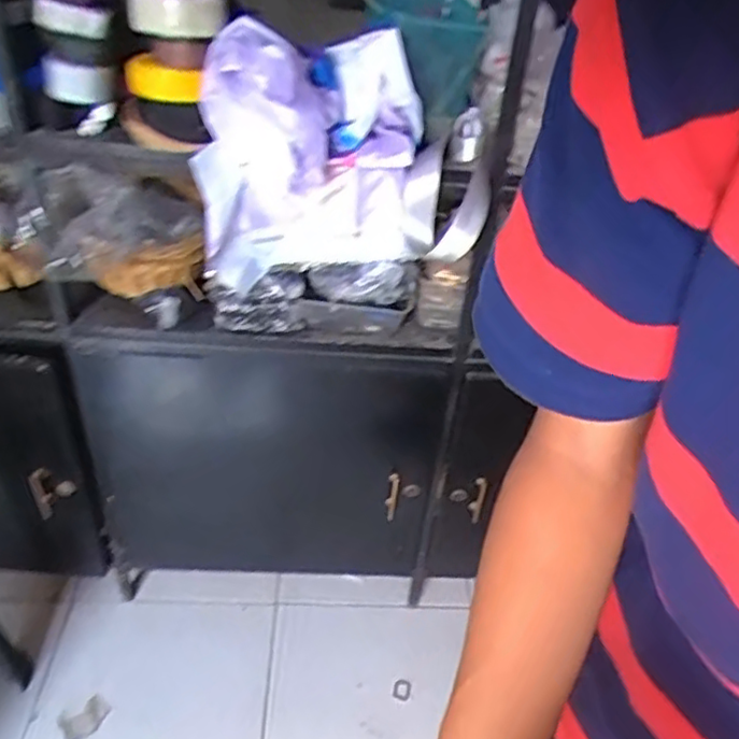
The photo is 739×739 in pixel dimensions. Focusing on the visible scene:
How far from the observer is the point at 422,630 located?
137.8 cm

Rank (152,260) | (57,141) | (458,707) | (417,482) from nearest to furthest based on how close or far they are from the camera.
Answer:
(458,707) → (57,141) → (152,260) → (417,482)

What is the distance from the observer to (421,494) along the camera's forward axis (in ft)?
3.947

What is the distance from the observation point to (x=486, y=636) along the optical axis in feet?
1.162

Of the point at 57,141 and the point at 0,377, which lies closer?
the point at 57,141

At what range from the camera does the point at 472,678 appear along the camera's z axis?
1.130 ft

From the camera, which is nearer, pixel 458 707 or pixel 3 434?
pixel 458 707

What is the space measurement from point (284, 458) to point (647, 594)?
0.926 m

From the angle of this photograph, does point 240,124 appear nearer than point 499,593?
No

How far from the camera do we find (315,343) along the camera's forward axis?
1.025 meters

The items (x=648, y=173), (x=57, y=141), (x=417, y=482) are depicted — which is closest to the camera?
(x=648, y=173)

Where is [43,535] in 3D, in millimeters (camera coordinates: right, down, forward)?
(-533, 272, 1155)

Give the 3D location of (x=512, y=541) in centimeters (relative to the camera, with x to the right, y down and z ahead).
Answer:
(7.6, 9.1, 36.8)

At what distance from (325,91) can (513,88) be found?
0.720ft

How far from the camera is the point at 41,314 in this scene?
0.966 meters

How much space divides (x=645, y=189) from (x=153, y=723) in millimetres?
1269

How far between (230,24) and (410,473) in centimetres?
71.3

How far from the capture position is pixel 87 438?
3.565 ft

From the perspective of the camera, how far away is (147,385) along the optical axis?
1081mm

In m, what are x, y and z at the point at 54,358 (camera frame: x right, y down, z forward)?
(-0.427, -0.014, 0.961)

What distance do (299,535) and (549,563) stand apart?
39.06 inches

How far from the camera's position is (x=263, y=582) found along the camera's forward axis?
1.367 m

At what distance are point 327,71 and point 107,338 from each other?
46.4 cm
